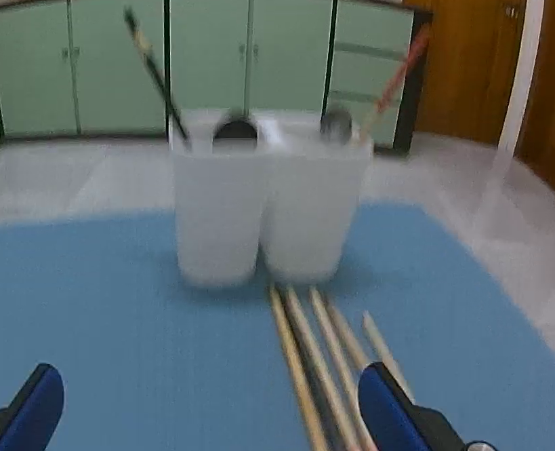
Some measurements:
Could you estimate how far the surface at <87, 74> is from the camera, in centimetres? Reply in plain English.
Looking through the camera, the surface at <87, 74> is about 174.2 centimetres away.
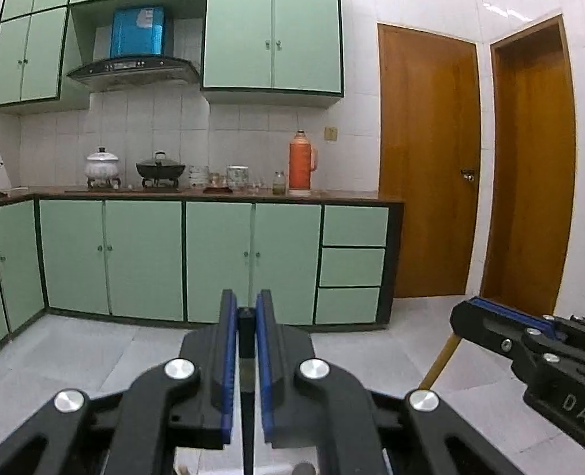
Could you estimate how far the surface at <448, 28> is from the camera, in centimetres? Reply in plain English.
Looking through the camera, the surface at <448, 28> is about 226.6 centimetres away.
